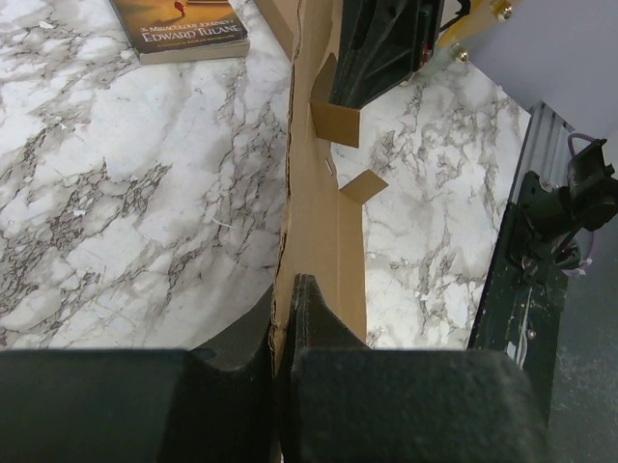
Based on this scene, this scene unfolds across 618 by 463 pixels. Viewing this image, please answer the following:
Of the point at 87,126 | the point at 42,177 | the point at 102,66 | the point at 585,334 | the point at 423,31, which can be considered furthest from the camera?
the point at 585,334

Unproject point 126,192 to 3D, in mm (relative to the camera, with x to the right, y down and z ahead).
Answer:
(-168, -40, 338)

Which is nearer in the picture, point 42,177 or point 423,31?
point 423,31

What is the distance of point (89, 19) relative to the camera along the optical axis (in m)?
0.390

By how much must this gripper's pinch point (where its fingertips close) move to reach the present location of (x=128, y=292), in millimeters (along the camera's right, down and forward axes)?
(-143, 28, 159)

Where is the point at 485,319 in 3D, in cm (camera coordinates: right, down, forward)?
(21.3, 10.2, 46.4)

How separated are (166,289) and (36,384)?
0.309 metres

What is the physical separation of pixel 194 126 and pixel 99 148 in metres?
0.094

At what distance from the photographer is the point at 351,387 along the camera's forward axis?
0.103 feet

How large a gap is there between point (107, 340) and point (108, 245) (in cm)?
7.8

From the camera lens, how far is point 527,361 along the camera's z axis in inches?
18.19

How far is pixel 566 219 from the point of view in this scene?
1.664ft

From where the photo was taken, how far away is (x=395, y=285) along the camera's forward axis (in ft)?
1.395

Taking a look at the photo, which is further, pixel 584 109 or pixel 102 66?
pixel 584 109

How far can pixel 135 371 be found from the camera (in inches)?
1.26

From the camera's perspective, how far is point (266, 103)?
0.447 m

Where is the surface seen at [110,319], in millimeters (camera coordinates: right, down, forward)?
(-159, 65, 295)

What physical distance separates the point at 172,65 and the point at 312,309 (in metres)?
0.402

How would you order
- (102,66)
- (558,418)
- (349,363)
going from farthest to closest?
(558,418) > (102,66) > (349,363)

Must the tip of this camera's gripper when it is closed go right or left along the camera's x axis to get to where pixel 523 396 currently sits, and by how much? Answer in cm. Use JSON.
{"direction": "right", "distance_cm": 2.5}

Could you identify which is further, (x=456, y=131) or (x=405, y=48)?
(x=456, y=131)

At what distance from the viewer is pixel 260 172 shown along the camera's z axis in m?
0.406

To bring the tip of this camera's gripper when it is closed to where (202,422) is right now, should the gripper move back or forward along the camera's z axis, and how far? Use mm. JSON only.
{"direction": "back", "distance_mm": 111}

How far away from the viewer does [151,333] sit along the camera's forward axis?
0.304m

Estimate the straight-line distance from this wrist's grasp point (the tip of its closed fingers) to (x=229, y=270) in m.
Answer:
0.214

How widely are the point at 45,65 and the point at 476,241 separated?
20.68 inches

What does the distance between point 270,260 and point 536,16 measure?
0.642m
